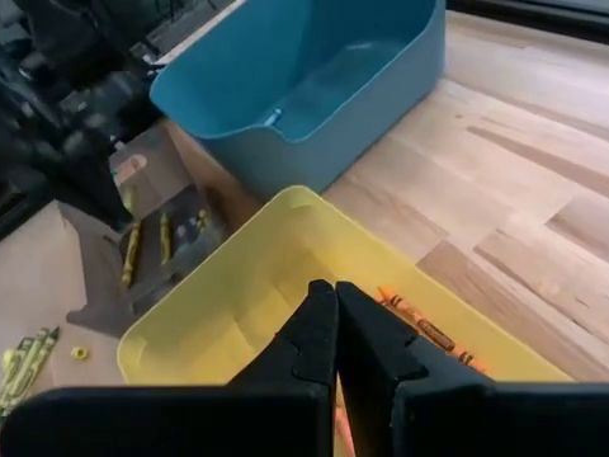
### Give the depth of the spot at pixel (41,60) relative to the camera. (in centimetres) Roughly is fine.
51 centimetres

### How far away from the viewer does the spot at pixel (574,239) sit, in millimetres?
280 millimetres

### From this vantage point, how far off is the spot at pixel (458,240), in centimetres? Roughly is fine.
31 centimetres

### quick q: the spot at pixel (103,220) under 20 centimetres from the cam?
No

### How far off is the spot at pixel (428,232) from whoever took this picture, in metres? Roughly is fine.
0.33 metres

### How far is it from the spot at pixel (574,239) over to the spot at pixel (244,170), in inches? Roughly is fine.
10 inches

